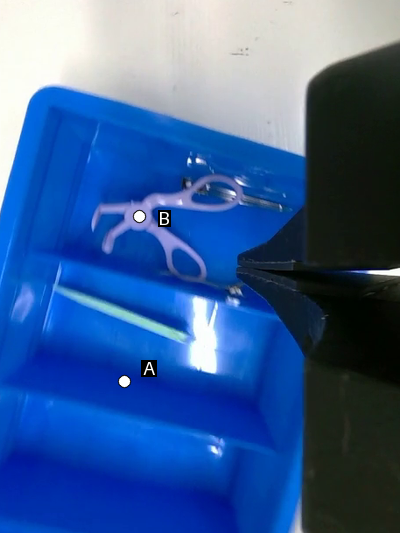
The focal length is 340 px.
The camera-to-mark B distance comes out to 0.23 metres.
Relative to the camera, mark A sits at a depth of 0.25 metres.
